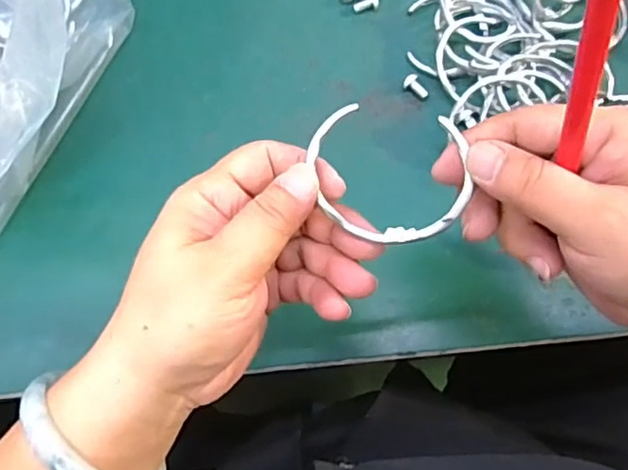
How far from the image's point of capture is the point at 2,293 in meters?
0.35

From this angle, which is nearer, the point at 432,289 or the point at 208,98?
the point at 432,289

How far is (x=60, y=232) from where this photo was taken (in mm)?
362

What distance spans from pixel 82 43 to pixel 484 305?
0.30 metres

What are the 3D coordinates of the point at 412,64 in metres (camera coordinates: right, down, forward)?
(0.066, -0.115, 0.378)

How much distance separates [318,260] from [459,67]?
0.620 ft

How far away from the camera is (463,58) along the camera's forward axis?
36.5 centimetres

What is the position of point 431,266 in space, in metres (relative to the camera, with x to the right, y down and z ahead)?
(0.070, 0.018, 0.345)

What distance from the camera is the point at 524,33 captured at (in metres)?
0.36

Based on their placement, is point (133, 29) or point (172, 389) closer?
point (172, 389)

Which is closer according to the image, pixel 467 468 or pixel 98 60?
pixel 467 468

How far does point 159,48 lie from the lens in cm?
39.7

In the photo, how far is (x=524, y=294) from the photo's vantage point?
332 mm

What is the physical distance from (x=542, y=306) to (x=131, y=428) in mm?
224

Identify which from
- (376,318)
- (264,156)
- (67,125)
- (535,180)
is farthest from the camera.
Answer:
(67,125)

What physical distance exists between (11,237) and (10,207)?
18mm

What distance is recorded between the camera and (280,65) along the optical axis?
389 millimetres

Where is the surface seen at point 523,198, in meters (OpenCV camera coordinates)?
(0.078, -0.014, 0.212)

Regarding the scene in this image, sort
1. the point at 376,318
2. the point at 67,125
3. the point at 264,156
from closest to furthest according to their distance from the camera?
the point at 264,156 → the point at 376,318 → the point at 67,125

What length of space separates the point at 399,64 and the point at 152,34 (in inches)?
6.84

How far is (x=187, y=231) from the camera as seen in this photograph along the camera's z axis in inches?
8.75

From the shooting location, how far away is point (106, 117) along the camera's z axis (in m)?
0.38

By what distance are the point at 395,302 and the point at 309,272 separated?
98 mm
